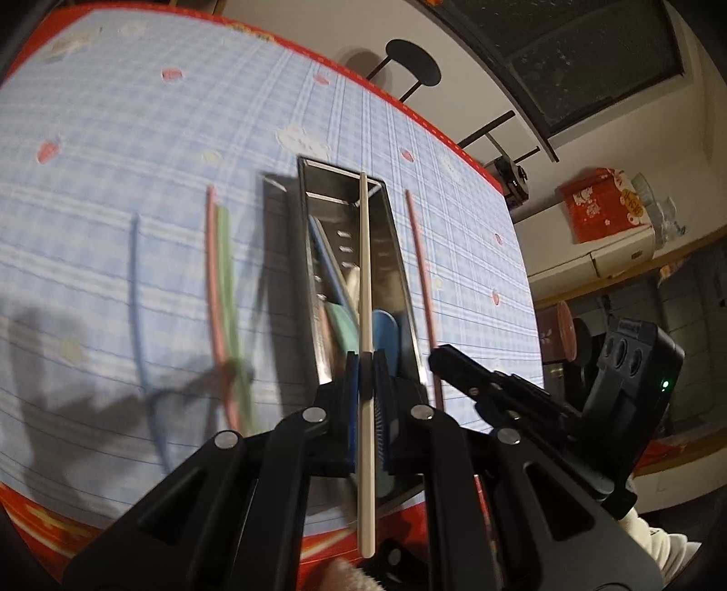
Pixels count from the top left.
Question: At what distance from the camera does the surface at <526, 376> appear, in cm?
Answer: 44.5 centimetres

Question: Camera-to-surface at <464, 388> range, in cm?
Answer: 16.0 centimetres

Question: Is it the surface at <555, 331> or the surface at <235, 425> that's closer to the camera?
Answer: the surface at <235, 425>

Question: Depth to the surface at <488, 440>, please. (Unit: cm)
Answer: 6.5 centimetres

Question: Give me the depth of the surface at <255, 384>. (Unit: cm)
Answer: 17.7 centimetres

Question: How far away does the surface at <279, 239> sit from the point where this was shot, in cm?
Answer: 22.3 centimetres

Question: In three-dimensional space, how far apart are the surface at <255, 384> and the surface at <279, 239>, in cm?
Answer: 11.7 centimetres

